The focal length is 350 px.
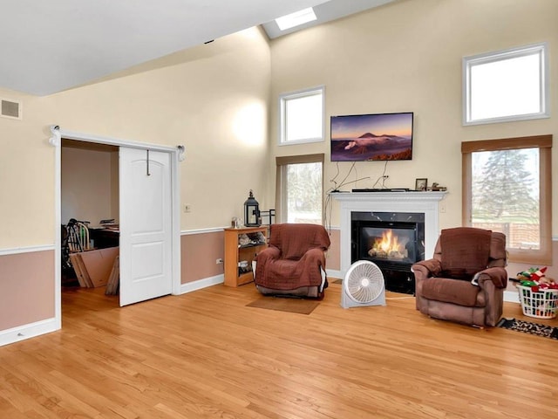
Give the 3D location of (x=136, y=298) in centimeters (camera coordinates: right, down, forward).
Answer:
(-179, 112, 434)

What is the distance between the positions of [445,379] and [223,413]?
1572 millimetres

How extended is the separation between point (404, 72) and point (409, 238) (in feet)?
8.15

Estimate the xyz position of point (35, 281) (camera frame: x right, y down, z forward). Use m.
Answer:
(-2.36, 0.70, 3.34)

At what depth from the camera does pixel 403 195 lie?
5.00m

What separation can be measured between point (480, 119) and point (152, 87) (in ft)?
14.3

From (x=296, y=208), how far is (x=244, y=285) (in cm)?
175

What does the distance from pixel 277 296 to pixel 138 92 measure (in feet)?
10.3

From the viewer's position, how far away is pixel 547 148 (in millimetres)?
4176

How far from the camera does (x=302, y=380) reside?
2.47 meters

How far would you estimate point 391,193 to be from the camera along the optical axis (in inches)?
198

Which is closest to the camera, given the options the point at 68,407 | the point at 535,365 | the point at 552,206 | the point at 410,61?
the point at 68,407

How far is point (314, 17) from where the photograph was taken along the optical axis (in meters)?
5.88

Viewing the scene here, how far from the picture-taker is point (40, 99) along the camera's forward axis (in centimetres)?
336

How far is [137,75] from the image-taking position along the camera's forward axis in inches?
167

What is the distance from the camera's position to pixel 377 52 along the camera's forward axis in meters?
5.41

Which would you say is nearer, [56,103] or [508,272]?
[56,103]

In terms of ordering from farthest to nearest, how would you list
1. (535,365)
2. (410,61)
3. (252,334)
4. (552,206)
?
1. (410,61)
2. (552,206)
3. (252,334)
4. (535,365)

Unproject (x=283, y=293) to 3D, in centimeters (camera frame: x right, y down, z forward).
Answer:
(6, 111, 455)

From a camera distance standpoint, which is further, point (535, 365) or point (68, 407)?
point (535, 365)

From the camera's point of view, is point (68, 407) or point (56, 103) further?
point (56, 103)

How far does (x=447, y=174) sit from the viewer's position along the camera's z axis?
15.8ft

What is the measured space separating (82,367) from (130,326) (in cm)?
88
